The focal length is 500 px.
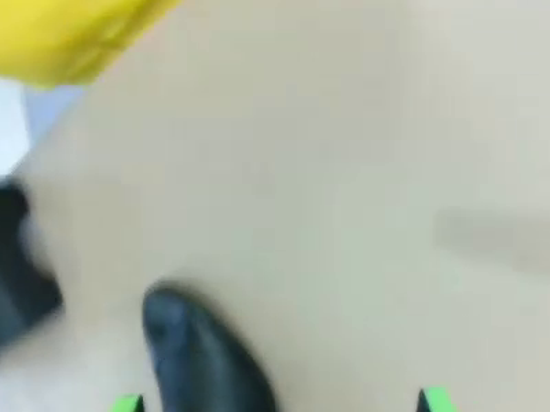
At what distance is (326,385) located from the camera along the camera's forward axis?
0.360 m

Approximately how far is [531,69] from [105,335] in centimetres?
46.4

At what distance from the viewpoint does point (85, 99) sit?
487 mm

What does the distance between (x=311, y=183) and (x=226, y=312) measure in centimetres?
13.4

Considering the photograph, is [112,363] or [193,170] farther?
[112,363]

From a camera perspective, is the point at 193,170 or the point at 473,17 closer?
the point at 473,17

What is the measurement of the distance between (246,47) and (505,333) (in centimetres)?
27.8

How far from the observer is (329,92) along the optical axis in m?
0.342

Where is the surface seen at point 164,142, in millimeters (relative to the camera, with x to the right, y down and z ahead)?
(-97, -57, 430)

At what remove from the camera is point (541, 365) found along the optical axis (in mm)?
274

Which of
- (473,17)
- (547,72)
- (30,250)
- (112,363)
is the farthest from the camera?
(30,250)

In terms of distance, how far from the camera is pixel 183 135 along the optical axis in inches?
16.40

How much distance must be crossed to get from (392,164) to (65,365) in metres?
0.462

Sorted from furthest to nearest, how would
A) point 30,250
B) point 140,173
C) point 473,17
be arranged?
point 30,250 > point 140,173 > point 473,17

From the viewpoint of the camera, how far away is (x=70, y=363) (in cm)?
54.4

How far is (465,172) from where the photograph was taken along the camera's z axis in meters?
0.296

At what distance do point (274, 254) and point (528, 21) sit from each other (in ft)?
0.802

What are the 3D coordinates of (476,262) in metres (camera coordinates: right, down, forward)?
(0.127, 0.034, 0.295)

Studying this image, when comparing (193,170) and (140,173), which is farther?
(140,173)

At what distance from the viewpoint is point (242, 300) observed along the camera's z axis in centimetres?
39.6

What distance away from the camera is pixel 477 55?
285 mm

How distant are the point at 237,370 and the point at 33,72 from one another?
1.310 feet

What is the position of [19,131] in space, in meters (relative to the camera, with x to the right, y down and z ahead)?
(-1.230, -0.388, 2.193)
